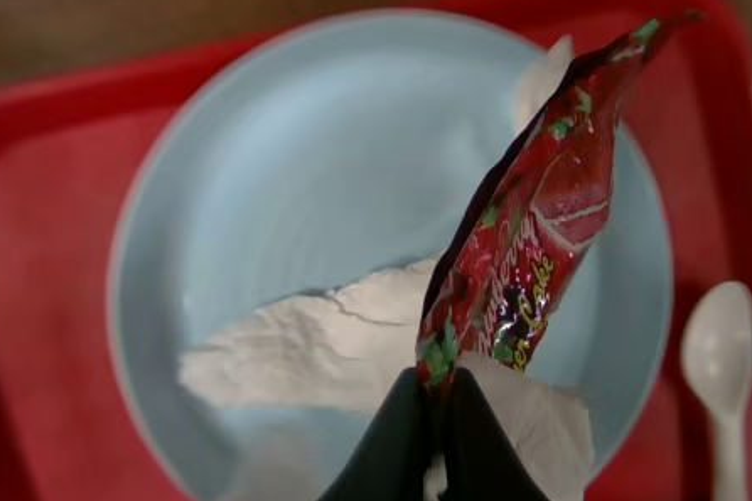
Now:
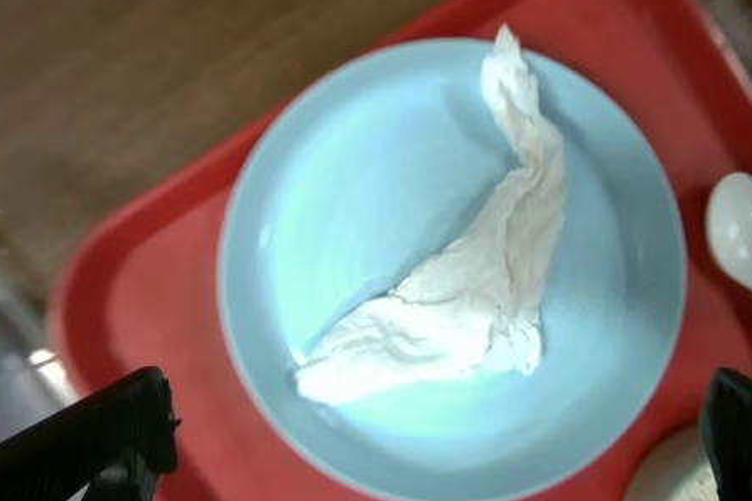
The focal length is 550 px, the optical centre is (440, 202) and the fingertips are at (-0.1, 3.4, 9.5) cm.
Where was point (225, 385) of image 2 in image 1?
[85, 344]
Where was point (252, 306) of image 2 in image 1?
[155, 259]
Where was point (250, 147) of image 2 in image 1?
[218, 68]
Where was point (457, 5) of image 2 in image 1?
out of view
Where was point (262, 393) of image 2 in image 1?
[129, 367]
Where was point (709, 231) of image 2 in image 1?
[687, 336]
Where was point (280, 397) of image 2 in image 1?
[151, 377]
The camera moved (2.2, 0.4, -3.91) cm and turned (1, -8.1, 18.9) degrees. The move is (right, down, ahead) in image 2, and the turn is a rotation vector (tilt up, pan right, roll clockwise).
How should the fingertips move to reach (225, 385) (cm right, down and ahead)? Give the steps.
In image 1: (85, 344)
Lens distortion: small
Corrected for the turn = (85, 344) rotated by (-1, 8.1, -18.9) degrees = (244, 433)
Parallax in y = 433 - 385 = 48 px
Pixels from centre = 433 - 202 = 231 px
Depth = (focal length * move down - pixels from centre * move ahead) / parallax = (550 * 0.4 - 231 * (-3.91)) / 48 = (220 - (-903.21)) / 48 = 1123.21 / 48 = 23.4 cm
Right of the camera = (x - centre x) * depth / focal length = (225 - 440) * 23.4 / 550 = -9.1 cm
Down from the camera = (y - centre y) * depth / focal length = (385 - 202) * 23.4 / 550 = 7.8 cm
From the fingertips = (right, down, depth) - fingertips = (-9.1, 7.8, 23.4) - (-0.1, 3.4, 9.5) = (-9.0, 4.4, 13.9) cm
Would closing now pinch that exact spot? no
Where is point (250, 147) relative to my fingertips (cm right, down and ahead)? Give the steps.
In image 1: (218, 68)
Lens distortion: small
Corrected for the turn = (218, 68) rotated by (-1, 8.1, -18.9) degrees = (276, 147)
Parallax in x = 276 - 250 = 26 px
Pixels from centre = 276 - 440 = -164 px
Depth = (focal length * move right - pixels from centre * move ahead) / parallax = (550 * 2.2 - (-164) * (-3.91)) / 26 = (1210 - 641.24) / 26 = 568.76 / 26 = 21.9 cm
Right of the camera = (x - centre x) * depth / focal length = (250 - 440) * 21.9 / 550 = -7.6 cm
Down from the camera = (y - centre y) * depth / focal length = (147 - 202) * 21.9 / 550 = -2.2 cm
From the fingertips = (right, down, depth) - fingertips = (-7.6, -2.2, 21.9) - (-0.1, 3.4, 9.5) = (-7.5, -5.6, 12.4) cm
Would closing now pinch that exact spot? no
